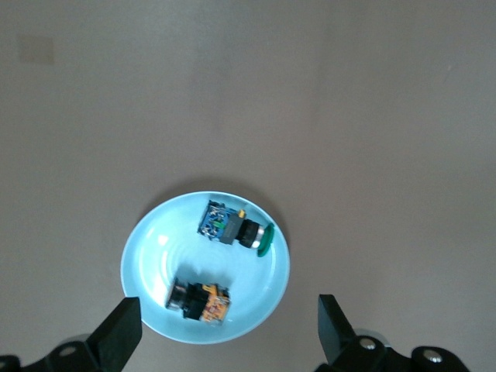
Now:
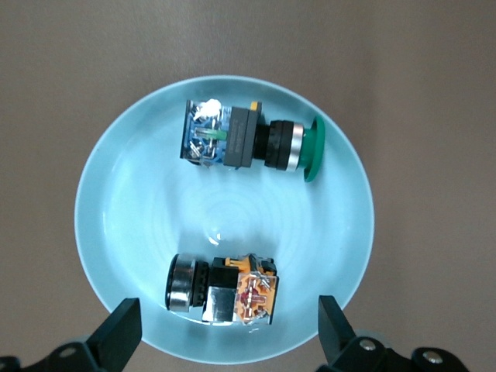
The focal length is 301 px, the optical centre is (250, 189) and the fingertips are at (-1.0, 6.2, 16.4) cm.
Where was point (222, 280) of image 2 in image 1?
[199, 297]
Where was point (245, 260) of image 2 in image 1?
[213, 287]
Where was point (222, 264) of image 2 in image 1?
[201, 288]
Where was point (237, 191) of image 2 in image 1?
[218, 248]
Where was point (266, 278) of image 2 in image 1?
[224, 301]
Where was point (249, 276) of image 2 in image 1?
[215, 298]
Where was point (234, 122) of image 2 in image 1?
[230, 222]
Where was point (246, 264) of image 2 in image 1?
[214, 290]
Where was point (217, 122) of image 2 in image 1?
[221, 219]
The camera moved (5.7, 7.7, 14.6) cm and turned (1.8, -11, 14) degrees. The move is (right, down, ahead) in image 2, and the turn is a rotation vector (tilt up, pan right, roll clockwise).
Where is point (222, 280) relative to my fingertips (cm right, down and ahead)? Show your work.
In image 1: (199, 297)
Lens distortion: small
Without the rotation = (199, 297) rotated by (-1.8, 11, -14) degrees = (285, 309)
Disparity in x = 285 - 222 = 63 px
Pixels from centre = 285 - 250 = 35 px
Depth = (focal length * move right - pixels from centre * move ahead) / disparity = (301 * 5.7 - 35 * 14.6) / 63 = (1715.7 - 511) / 63 = 1204.7 / 63 = 19.1 cm
Right of the camera = (x - centre x) * depth / focal length = (222 - 250) * 19.1 / 301 = -1.8 cm
Down from the camera = (y - centre y) * depth / focal length = (280 - 189) * 19.1 / 301 = 5.8 cm
Offset = (right, down, depth) - fingertips = (-1.8, 5.8, 19.1) - (-1.0, 6.2, 16.4) = (-0.8, -0.4, 2.7) cm
Is that point where the fingertips would close? no
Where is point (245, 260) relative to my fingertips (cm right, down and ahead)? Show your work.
In image 1: (213, 287)
Lens distortion: small
Without the rotation = (213, 287) rotated by (-1.8, 11, -14) degrees = (297, 297)
Disparity in x = 297 - 245 = 52 px
Pixels from centre = 297 - 250 = 47 px
Depth = (focal length * move right - pixels from centre * move ahead) / disparity = (301 * 5.7 - 47 * 14.6) / 52 = (1715.7 - 686.2) / 52 = 1029.5 / 52 = 19.8 cm
Right of the camera = (x - centre x) * depth / focal length = (245 - 250) * 19.8 / 301 = -0.3 cm
Down from the camera = (y - centre y) * depth / focal length = (260 - 189) * 19.8 / 301 = 4.7 cm
Offset = (right, down, depth) - fingertips = (-0.3, 4.7, 19.8) - (-1.0, 6.2, 16.4) = (0.7, -1.5, 3.4) cm
Is that point where the fingertips would close? no
